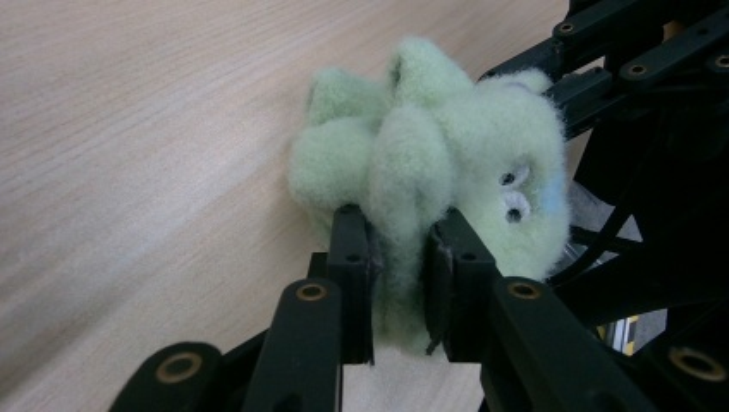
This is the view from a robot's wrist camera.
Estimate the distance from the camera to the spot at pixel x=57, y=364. 82 millimeters.
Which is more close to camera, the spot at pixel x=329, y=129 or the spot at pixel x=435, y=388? The spot at pixel x=329, y=129.
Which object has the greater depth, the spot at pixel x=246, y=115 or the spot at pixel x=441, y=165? The spot at pixel x=246, y=115.
